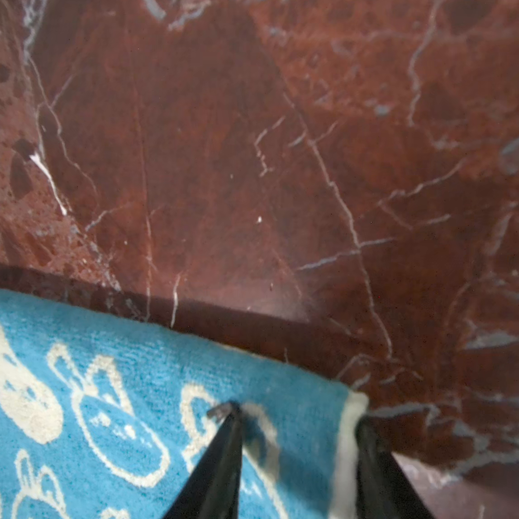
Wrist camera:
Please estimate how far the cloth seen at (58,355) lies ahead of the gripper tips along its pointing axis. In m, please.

0.031 m.

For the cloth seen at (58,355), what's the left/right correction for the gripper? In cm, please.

Left: 9.2 cm.

